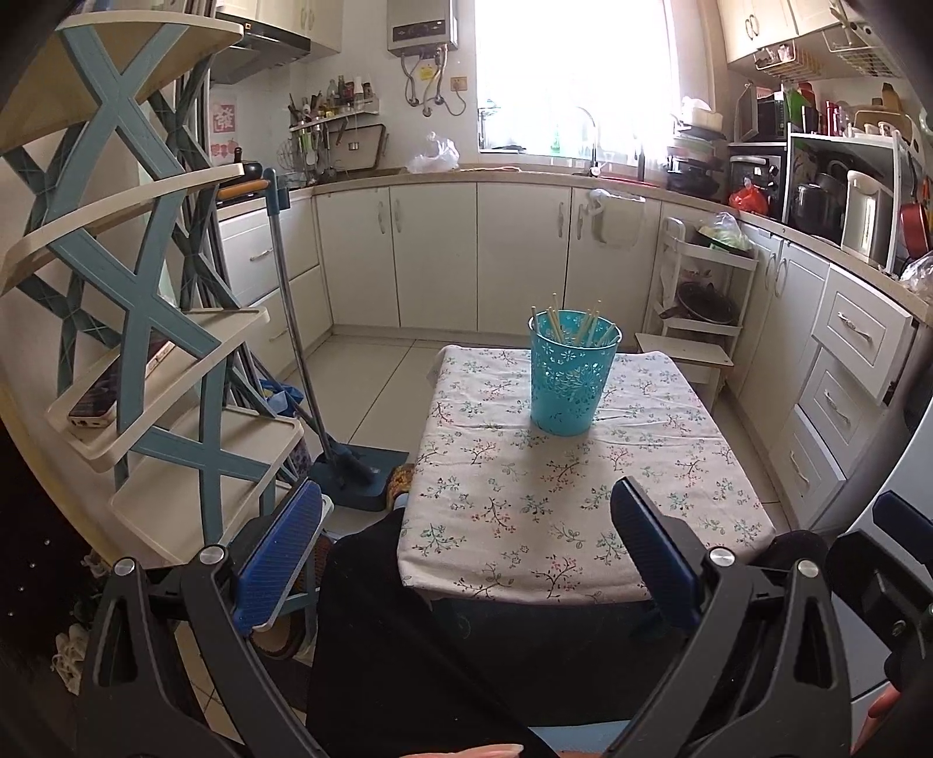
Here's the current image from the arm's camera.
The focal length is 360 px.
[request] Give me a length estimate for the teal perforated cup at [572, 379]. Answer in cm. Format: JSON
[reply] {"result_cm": 19.8}
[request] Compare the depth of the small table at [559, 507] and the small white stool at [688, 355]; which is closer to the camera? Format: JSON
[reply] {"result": "small table"}
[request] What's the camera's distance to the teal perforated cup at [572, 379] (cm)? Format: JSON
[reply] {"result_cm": 47.2}
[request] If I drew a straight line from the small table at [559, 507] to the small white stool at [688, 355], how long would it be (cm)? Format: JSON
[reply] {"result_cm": 96.9}
